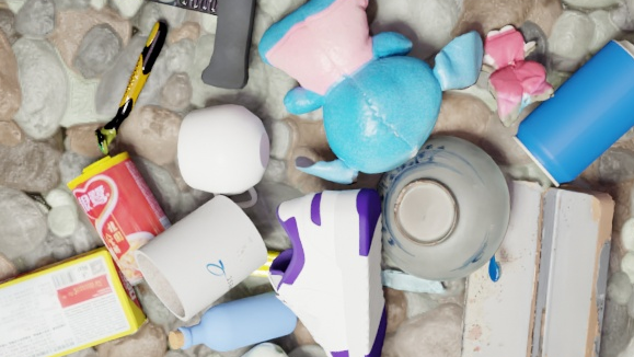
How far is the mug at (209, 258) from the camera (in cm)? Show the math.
Edge pixels: (152, 293), (252, 221)
Physical size parallel to the image plane ≈ 12.1 cm
Size in the image = sqrt((252 - 152)^2 + (293 - 221)^2) = 123 px
Focal length ≈ 1000 px
Depth = focal length * physical size / size in the image = 1000 * 12.1 / 123 = 98.4 cm
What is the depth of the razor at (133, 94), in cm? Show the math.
Edge pixels: (166, 21), (99, 149)
Physical size parallel to the image plane ≈ 14.6 cm
Size in the image = sqrt((166 - 99)^2 + (149 - 21)^2) = 144 px
Depth = focal length * physical size / size in the image = 1000 * 14.6 / 144 = 101.4 cm
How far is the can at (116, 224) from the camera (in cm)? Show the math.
Edge pixels: (75, 177), (141, 279)
Physical size parallel to the image plane ≈ 12.3 cm
Size in the image = sqrt((141 - 75)^2 + (279 - 177)^2) = 121 px
Depth = focal length * physical size / size in the image = 1000 * 12.3 / 121 = 101.7 cm
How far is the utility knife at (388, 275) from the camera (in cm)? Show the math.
Edge pixels: (264, 263), (444, 282)
Physical size parallel to the image plane ≈ 19.1 cm
Size in the image = sqrt((444 - 264)^2 + (282 - 263)^2) = 181 px
Depth = focal length * physical size / size in the image = 1000 * 19.1 / 181 = 105.5 cm
